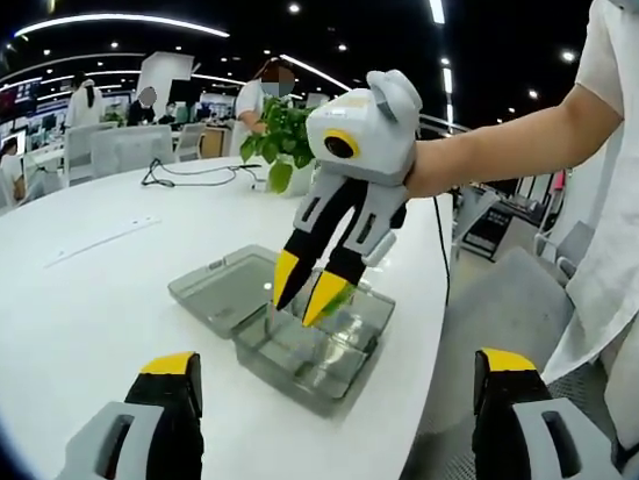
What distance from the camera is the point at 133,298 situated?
25.3cm

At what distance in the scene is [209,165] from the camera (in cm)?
101.3

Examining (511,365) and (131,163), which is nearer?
(511,365)

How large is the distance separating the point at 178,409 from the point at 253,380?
0.561 ft

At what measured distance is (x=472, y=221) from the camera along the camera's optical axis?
1184mm

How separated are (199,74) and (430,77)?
4.85m

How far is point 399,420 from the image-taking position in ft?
0.59

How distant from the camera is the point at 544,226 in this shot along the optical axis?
1.89 meters

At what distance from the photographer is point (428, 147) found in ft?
0.66

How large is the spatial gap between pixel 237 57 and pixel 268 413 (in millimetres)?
5839

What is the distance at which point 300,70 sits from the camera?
4.39 m

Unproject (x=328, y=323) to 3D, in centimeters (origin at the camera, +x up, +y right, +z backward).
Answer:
(-10.5, 1.0, -29.6)

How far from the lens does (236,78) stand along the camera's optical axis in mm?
4479

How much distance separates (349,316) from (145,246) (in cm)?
36.9

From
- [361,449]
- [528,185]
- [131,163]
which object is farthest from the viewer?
[528,185]

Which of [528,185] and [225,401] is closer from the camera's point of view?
[225,401]

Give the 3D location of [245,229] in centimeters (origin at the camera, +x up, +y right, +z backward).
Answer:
(2.2, -15.4, -49.4)

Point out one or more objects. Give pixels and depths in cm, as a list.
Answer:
- box [308,358]: 24.2 cm
